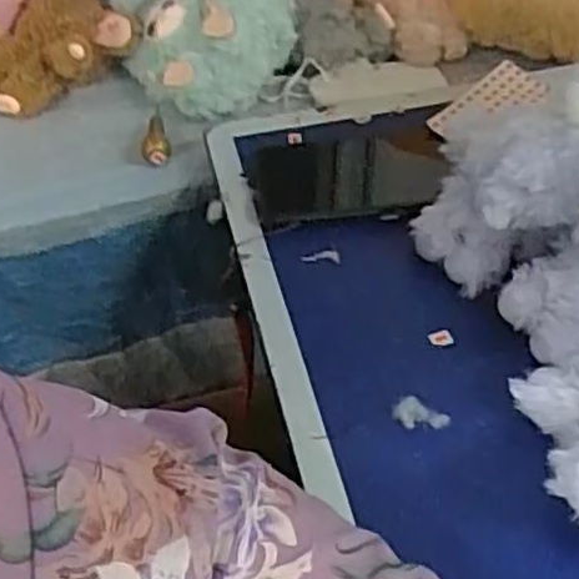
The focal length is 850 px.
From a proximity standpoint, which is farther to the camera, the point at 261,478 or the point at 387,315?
the point at 387,315

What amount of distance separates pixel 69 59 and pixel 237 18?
0.429ft

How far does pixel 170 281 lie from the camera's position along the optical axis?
674mm

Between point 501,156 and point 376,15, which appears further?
point 376,15

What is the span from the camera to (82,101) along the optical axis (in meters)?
0.680

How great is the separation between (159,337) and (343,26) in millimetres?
292

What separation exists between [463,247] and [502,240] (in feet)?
0.079

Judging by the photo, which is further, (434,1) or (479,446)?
(434,1)

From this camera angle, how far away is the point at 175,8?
2.161ft

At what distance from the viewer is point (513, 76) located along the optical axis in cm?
63.2

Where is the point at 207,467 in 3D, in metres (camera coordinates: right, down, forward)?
(-0.033, 0.071, 0.341)

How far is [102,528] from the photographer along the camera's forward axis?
0.306 m

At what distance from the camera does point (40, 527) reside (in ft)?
0.947

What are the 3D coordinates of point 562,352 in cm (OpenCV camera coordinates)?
(14.7, 3.4, 45.1)

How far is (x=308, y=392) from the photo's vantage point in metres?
0.460

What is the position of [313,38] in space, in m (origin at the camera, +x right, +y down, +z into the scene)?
(0.019, -0.197, 0.669)

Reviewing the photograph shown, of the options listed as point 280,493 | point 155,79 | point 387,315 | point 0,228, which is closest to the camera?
point 280,493

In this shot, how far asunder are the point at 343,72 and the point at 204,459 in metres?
0.434

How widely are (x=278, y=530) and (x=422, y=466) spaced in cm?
11.8

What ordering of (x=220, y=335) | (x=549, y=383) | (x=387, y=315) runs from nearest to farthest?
(x=549, y=383) < (x=387, y=315) < (x=220, y=335)

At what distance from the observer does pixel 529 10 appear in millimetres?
683

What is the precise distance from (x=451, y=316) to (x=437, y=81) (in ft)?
0.825

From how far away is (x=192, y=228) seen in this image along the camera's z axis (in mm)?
642
